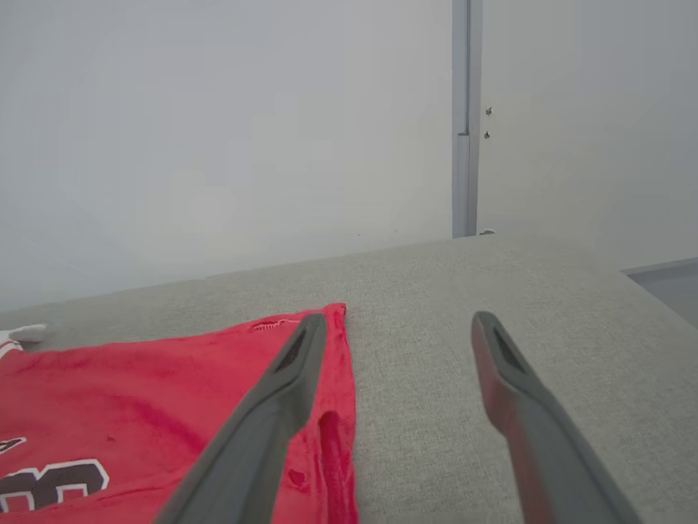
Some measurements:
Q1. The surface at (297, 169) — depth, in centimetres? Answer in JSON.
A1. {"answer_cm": 57.3}

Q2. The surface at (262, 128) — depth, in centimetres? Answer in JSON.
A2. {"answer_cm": 53.9}

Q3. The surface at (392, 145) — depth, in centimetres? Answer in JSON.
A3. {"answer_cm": 56.7}

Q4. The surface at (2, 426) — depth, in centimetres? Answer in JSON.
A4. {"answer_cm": 27.0}

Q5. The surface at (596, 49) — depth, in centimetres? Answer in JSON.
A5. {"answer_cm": 51.8}

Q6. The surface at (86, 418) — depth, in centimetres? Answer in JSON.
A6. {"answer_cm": 27.0}

